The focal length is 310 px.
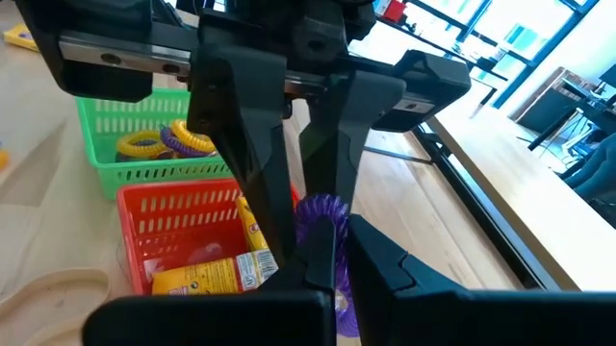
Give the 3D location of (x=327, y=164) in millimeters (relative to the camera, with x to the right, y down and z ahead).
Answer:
(6, -3, 132)

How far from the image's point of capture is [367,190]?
0.47 metres

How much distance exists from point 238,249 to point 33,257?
15.1 cm

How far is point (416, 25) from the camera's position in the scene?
8.161ft

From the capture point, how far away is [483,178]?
313 mm

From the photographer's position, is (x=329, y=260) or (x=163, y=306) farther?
(x=329, y=260)

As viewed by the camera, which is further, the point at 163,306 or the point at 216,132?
the point at 216,132

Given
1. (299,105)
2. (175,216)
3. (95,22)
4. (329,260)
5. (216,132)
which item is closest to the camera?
(329,260)

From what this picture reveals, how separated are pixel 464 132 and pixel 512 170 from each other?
0.230 feet

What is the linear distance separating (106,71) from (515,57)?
3.62m

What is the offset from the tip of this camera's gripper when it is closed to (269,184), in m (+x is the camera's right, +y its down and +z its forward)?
(-0.027, -0.014, 0.003)

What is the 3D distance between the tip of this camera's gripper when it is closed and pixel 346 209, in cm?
0.7

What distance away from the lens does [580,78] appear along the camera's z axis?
2733 mm

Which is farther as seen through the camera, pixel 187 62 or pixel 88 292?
pixel 88 292

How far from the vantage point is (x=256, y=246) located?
0.27 meters

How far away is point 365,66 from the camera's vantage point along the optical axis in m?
0.15

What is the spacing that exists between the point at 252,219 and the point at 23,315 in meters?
0.16

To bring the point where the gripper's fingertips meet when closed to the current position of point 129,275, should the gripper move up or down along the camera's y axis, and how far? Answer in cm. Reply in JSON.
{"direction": "down", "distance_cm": 6.1}

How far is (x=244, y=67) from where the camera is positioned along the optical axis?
10.7 centimetres

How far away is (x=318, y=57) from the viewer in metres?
0.14

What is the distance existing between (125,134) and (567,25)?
143.34 inches

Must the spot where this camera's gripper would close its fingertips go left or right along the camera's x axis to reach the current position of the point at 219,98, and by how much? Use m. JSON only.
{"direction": "left", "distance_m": 0.047}

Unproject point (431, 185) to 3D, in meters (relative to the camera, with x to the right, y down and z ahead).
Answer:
(0.213, 0.024, 0.565)

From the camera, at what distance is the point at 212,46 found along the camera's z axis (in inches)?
4.05

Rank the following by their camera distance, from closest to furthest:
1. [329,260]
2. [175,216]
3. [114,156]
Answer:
[329,260]
[175,216]
[114,156]

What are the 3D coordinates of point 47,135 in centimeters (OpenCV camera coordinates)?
(-25.8, -3.6, 29.9)

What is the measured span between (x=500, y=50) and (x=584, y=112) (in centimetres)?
96.4
